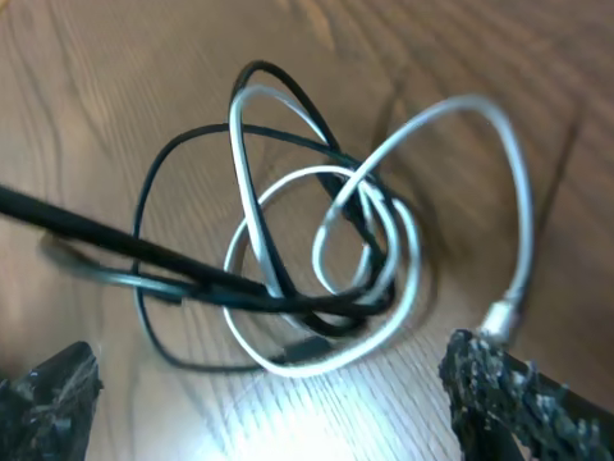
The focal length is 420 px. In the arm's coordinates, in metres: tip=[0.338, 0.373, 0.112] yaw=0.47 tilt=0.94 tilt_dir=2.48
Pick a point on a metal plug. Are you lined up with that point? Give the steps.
Metal plug: pixel (500, 315)
Where the gripper would land if lowered vertically: (389, 390)
Gap right in the picture ≈ 0.050 m
Gap up in the picture ≈ 0.028 m
Picture right, in the arm's axes = (cos(yaw), sin(yaw)) = (cos(0.47), sin(0.47)) = (0.892, 0.453)
Picture up, in the arm's axes = (-sin(yaw), cos(yaw)) = (-0.453, 0.892)
Move = gap right · picture right + gap up · picture up = 0.050 · (0.892, 0.453) + 0.028 · (-0.453, 0.892) = (0.032, 0.048) m
New position = tip + move = (0.338, 0.373) + (0.032, 0.048) = (0.370, 0.421) m
Distance to move = √(0.032² + 0.048²) = 0.058 m
Lined up (within 0.02 m)? 0.058 ≥ 0.02, so no
